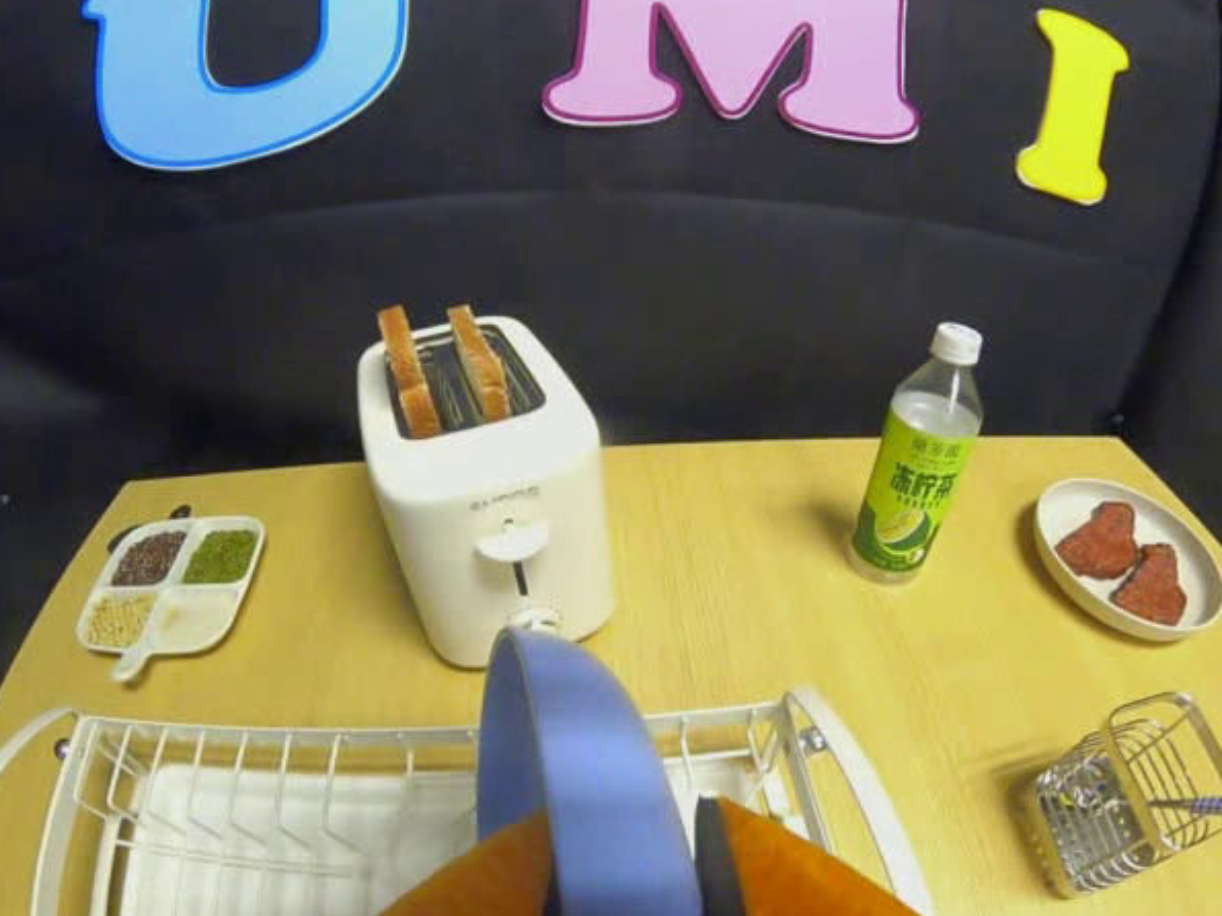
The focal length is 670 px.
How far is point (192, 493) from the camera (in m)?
0.551
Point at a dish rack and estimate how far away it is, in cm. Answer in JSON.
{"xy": [233, 836], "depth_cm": 28.9}
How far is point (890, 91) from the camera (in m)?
0.450
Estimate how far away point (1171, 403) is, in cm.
78.1
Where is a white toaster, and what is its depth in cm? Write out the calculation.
Position in the image: (489, 487)
Opposite edges: (385, 517), (599, 458)
Size in the image = sqrt((599 - 385)**2 + (517 - 458)**2) = 222 px
Actual size ~ 11.5 cm
Depth = focal length * actual size / size in the image = 670 * 11.5 / 222 = 34.7 cm
